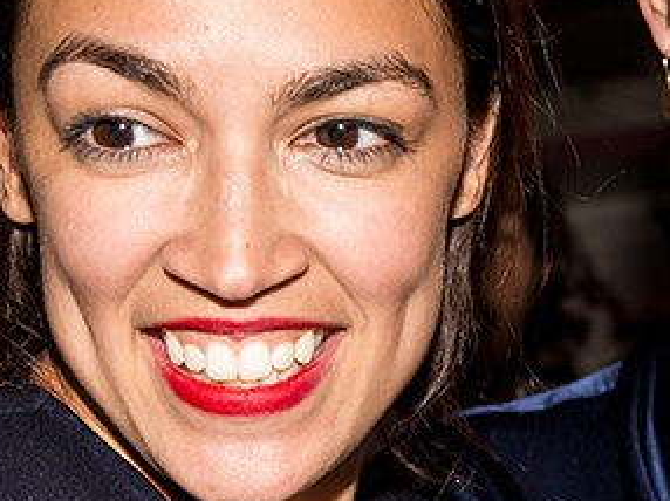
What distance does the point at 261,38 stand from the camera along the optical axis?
1374 mm

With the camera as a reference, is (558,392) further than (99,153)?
Yes

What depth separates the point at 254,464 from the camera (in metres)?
1.46

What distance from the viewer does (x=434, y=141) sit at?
1510 millimetres

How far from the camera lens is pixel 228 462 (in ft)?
4.77

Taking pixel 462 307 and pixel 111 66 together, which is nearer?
pixel 111 66

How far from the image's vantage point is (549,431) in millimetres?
1915

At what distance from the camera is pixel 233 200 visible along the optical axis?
1.39 meters

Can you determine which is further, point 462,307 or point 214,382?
point 462,307

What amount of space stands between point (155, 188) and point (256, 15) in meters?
0.13

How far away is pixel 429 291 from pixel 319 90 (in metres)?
0.21

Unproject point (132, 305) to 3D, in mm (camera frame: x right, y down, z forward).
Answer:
(-134, 36, 1435)

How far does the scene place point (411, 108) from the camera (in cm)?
147

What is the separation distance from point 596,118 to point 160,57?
30.9 feet

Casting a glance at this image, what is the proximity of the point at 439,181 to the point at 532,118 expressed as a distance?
0.27 metres

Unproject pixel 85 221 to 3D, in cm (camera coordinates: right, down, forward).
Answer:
(-16, -2, 142)

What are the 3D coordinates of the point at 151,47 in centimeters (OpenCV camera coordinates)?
(-12, -13, 137)

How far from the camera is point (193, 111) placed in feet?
4.54

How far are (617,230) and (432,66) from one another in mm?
10060

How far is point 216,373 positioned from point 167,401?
4 cm

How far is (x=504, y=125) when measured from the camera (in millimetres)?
1690
